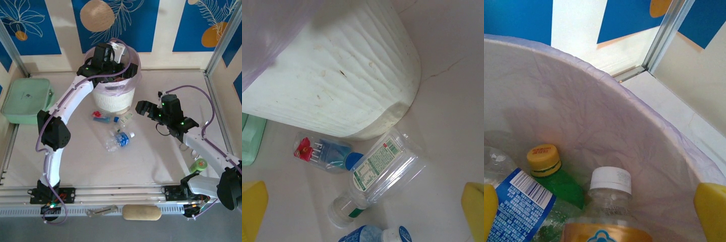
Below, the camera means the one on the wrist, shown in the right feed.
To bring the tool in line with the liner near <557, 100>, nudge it left.
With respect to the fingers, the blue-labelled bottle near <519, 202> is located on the left.
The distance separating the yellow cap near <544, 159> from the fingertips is 4.2in.
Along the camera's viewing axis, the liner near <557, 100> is 5.9in out.
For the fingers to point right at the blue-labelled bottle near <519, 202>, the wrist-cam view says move down.
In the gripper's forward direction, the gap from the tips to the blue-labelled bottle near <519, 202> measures 1.2in.
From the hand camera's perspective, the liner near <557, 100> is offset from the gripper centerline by 0.8in up.
